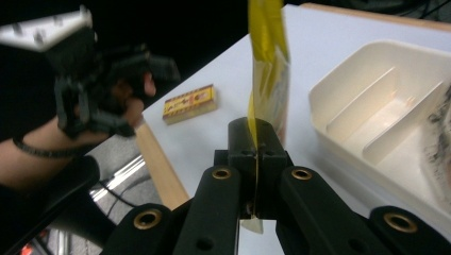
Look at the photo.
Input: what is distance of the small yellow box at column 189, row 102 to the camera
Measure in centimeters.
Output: Estimated at 49.4 cm.
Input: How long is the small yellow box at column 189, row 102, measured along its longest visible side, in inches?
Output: I make the small yellow box at column 189, row 102 about 4.8 in.
